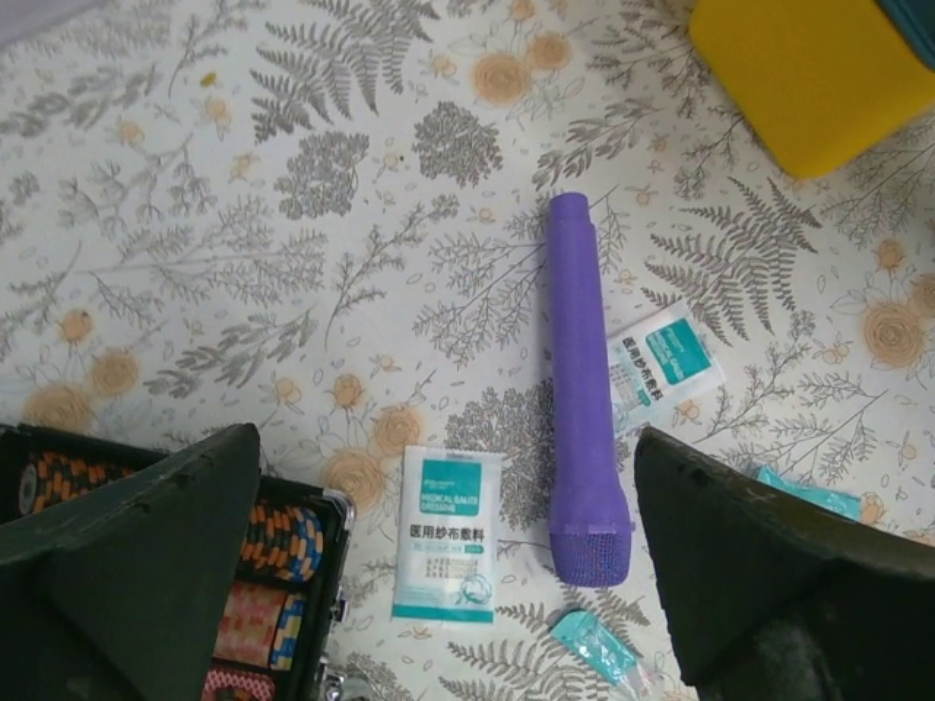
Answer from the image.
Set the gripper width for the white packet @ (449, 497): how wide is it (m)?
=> 0.056m
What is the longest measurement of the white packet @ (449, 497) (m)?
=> 0.098m
